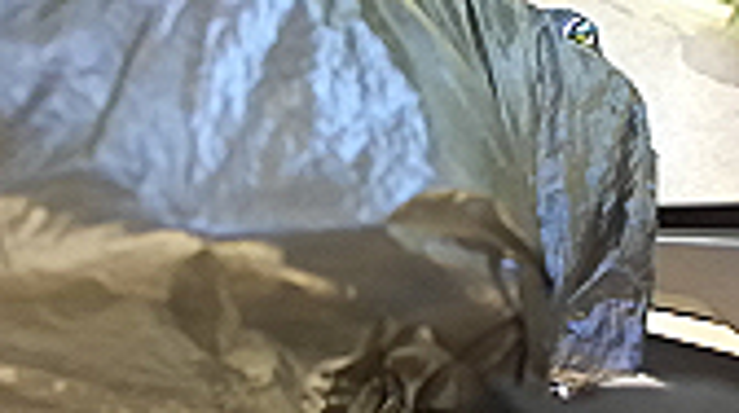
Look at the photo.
the point at (x=684, y=72) distance from viewpoint	104 centimetres.
the point at (x=714, y=81) range from camera	106 centimetres.
the point at (x=728, y=129) depth from viewpoint	105 centimetres.
direct distance the point at (x=15, y=199)–the point at (x=728, y=129)	142 centimetres.
